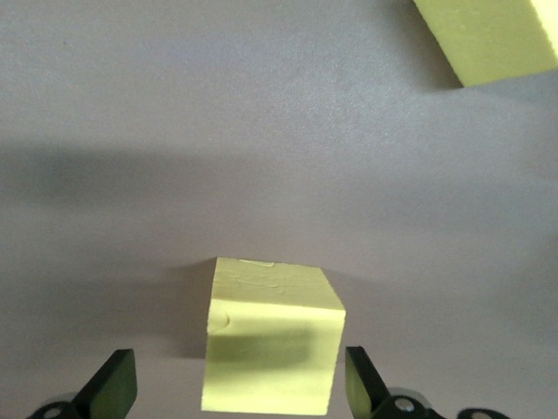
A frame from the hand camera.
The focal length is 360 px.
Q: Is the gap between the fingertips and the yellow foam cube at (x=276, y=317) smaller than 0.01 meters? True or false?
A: false
